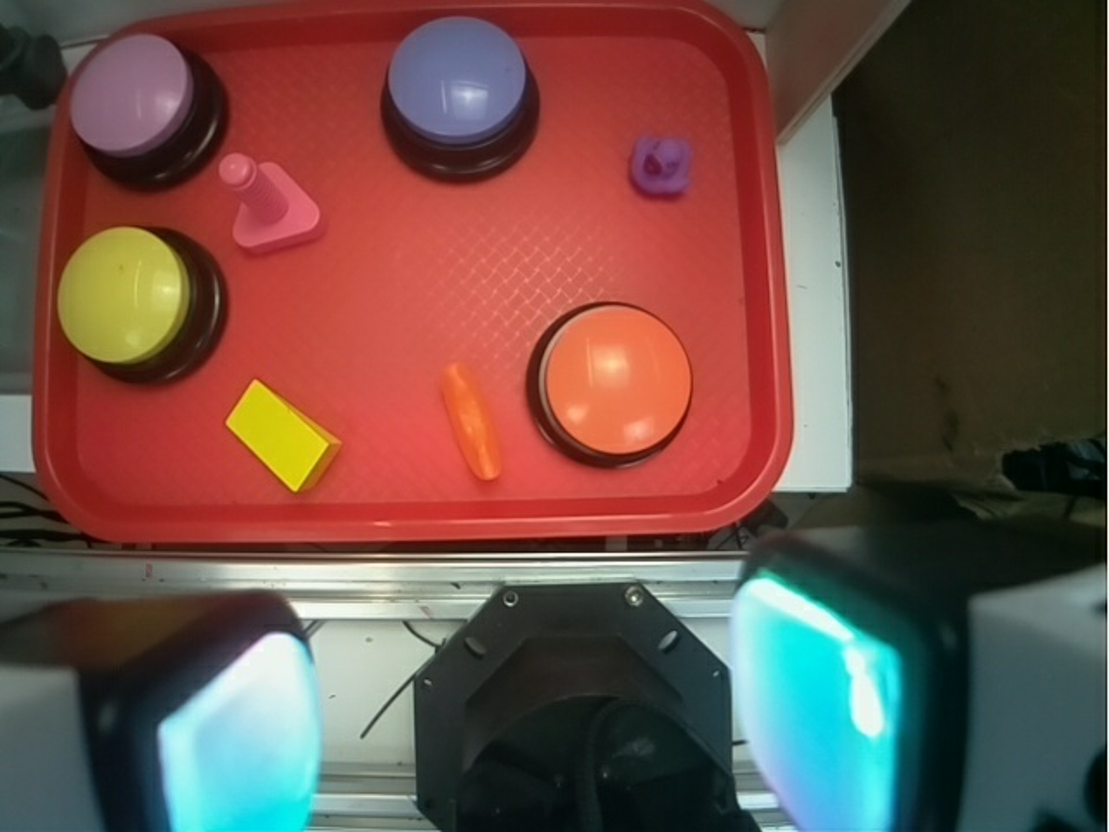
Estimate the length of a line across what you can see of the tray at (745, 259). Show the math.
True span: about 40.9 cm
Edge pixels: (38, 277), (782, 263)
Span in the image = sqrt((782 - 38)^2 + (277 - 263)^2) = 744 px
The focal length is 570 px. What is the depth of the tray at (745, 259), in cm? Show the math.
Distance = focal length * true span / span in the image = 570 * 40.9 / 744 = 31.3 cm
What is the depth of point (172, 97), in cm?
28.7
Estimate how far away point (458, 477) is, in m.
0.305
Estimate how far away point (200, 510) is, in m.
0.298
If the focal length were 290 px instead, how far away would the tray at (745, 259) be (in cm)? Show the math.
Distance = focal length * true span / span in the image = 290 * 40.9 / 744 = 15.9 cm
